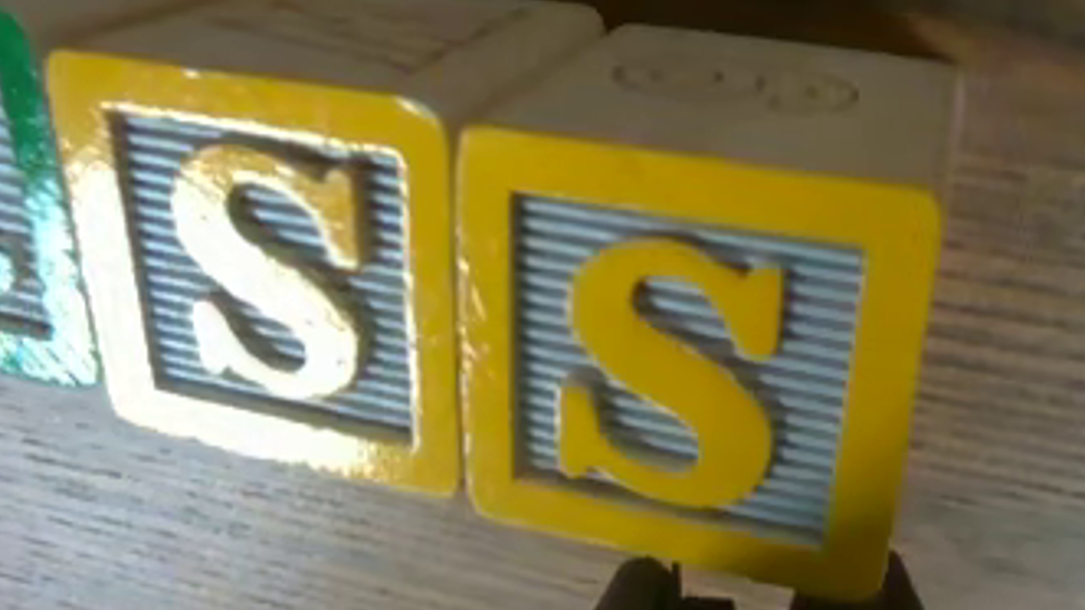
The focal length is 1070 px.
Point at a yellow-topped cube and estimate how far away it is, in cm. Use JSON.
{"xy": [703, 178], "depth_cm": 6.3}
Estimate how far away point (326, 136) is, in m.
0.068
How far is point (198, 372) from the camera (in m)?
0.080
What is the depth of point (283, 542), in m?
0.129
